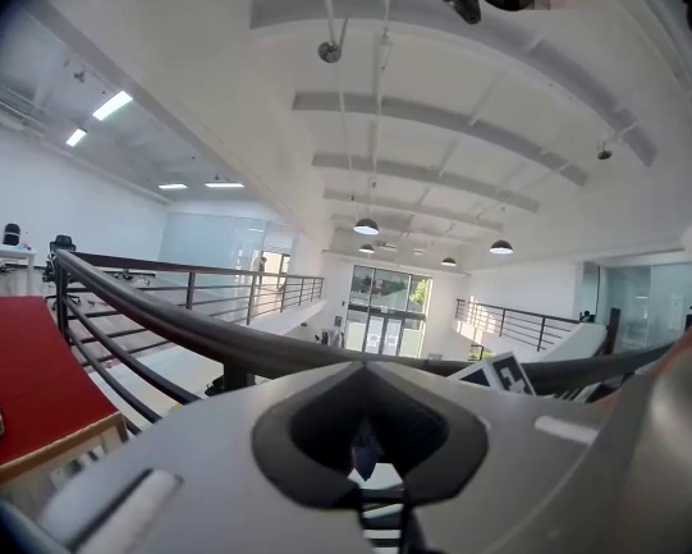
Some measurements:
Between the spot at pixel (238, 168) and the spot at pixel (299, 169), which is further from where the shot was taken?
spot at pixel (299, 169)
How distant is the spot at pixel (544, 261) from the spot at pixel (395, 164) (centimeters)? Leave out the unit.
394
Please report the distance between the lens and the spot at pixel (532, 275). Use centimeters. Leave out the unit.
349
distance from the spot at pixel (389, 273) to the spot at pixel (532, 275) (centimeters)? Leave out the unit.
472
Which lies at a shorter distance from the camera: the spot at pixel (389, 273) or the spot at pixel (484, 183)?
spot at pixel (484, 183)
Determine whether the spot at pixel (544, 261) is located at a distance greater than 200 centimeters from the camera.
Yes.
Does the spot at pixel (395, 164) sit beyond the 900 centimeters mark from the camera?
No.
